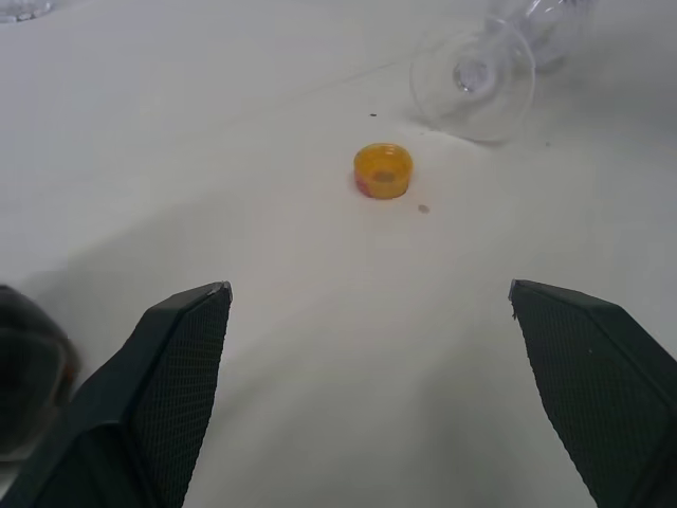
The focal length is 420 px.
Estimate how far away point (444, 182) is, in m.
0.21
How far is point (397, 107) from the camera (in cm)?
25.6
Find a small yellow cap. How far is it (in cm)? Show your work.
Pixel: (384, 166)
Opposite edges: (354, 170), (412, 170)
Size in the image = 412 - 354 = 58 px
Actual size ≈ 2.8 cm
Distance from the camera = focal length * actual size / size in the image = 420 * 2.8 / 58 = 20.3 cm
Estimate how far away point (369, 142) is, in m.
0.23
